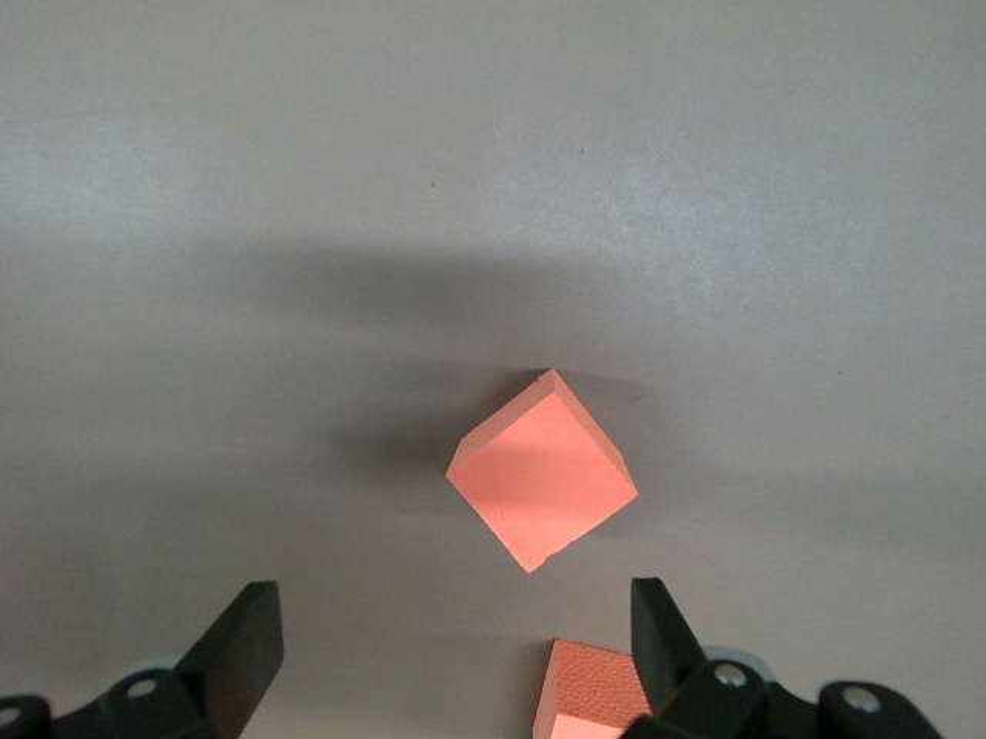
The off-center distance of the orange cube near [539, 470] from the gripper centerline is 3 centimetres to the right.
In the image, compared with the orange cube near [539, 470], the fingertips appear lower.
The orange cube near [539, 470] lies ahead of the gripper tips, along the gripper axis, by 9 centimetres.
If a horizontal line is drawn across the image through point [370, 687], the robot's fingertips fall above it.
